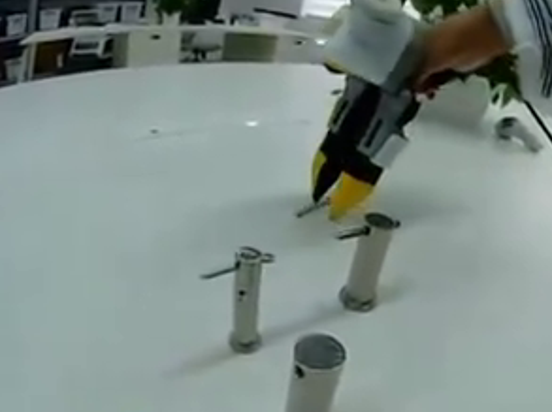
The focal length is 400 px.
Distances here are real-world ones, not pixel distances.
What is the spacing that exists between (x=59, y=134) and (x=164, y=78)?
41.5 centimetres

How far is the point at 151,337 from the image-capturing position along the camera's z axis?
218 mm

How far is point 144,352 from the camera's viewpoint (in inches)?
8.17

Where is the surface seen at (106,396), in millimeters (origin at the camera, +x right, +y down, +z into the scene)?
(-93, 94, 178)

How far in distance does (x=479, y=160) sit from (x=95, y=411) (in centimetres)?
64.6

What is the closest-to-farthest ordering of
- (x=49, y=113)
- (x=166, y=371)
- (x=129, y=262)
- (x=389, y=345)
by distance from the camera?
(x=166, y=371) < (x=389, y=345) < (x=129, y=262) < (x=49, y=113)

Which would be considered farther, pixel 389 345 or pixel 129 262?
pixel 129 262

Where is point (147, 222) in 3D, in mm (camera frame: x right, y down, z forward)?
(-109, 12, 327)

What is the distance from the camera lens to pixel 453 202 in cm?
43.5

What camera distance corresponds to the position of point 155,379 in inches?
7.57

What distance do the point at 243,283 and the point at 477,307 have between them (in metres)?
0.187

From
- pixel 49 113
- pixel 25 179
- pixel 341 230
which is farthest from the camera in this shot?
pixel 49 113

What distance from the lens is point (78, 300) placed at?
237 mm

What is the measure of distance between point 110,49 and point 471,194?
4287 mm

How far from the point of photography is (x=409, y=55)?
0.280 metres

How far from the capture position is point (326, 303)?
0.850ft

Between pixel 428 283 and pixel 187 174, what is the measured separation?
0.874 feet

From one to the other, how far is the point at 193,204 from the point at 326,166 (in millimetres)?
128

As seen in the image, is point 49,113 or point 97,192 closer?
point 97,192

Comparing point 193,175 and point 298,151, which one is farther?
point 298,151

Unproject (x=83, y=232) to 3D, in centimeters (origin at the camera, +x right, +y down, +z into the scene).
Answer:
(-16.2, 1.7, 30.7)

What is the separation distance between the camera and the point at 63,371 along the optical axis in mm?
187

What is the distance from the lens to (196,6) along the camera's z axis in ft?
10.246
